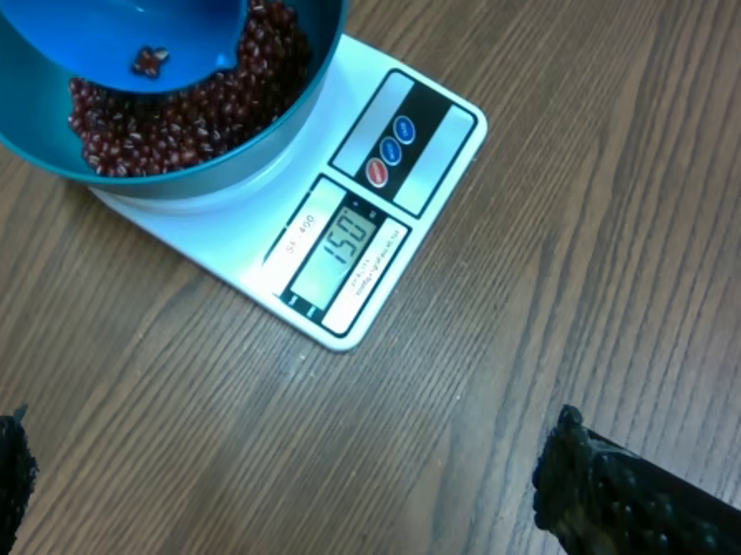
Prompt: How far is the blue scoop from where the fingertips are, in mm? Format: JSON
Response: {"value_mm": 220}

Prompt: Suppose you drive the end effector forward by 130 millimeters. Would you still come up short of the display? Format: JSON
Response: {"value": true}

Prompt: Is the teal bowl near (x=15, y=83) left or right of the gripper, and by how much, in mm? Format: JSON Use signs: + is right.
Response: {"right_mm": -129}

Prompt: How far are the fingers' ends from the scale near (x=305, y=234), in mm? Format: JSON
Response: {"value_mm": 187}

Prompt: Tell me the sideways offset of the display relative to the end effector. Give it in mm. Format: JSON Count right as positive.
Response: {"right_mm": 27}

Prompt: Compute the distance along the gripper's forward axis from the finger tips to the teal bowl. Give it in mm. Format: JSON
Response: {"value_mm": 188}

